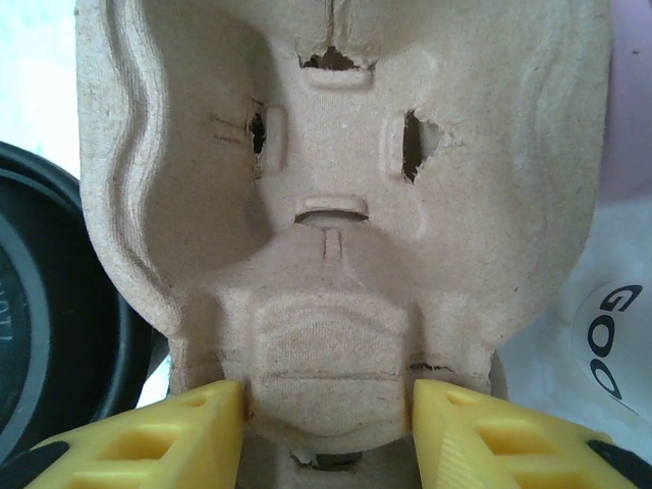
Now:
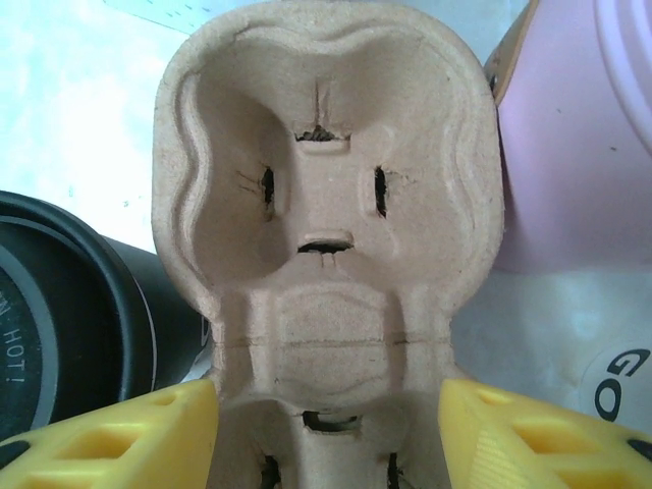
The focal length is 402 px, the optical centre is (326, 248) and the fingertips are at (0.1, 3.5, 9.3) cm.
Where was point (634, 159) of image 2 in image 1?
out of view
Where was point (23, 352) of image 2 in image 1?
[9, 308]
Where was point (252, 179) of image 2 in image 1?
[235, 124]
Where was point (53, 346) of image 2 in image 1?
[41, 301]
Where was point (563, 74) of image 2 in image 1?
out of view
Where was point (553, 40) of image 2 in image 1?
out of view
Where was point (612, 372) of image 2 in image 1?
[605, 309]
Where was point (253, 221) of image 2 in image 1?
[236, 181]
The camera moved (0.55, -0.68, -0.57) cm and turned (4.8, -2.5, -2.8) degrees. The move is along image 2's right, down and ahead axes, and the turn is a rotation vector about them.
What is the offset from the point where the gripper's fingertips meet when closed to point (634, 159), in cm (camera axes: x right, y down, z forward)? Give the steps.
Match in image 1: out of view, so can't triangulate
Depth by eye ≈ 8.3 cm
Right of the camera = (x - centre x) × depth / focal length = (634 - 326) × 8.3 / 402 = 6.4 cm
Down from the camera = (y - centre y) × depth / focal length = (159 - 248) × 8.3 / 402 = -1.8 cm
Offset = (right, down, depth) - fingertips = (6.4, -1.8, 8.3) - (0.1, 3.5, 9.3) = (6.3, -5.3, -1.0) cm
Between the fingers? no
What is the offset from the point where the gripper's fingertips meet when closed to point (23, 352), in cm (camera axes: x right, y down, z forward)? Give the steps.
Match in image 1: (9, 308)
Lens distortion: small
Without the rotation = (9, 308) rotated by (-4.8, 2.5, 2.8) degrees = (29, 325)
Shift in y = 325 - 352 = -27 px
Pixels from centre = 325 - 248 = 77 px
Depth = (focal length × move down - pixels from centre × move ahead) / shift = (402 × (-0.68) - 77 × (-0.57)) / (-27) = (-273.36 - (-43.89)) / (-27) = -229.47 / (-27) = 8.5 cm
Right of the camera = (x - centre x) × depth / focal length = (23 - 326) × 8.5 / 402 = -6.4 cm
Down from the camera = (y - centre y) × depth / focal length = (352 - 248) × 8.5 / 402 = 2.2 cm
Offset = (right, down, depth) - fingertips = (-6.4, 2.2, 8.5) - (0.1, 3.5, 9.3) = (-6.5, -1.3, -0.8) cm
Between the fingers? no
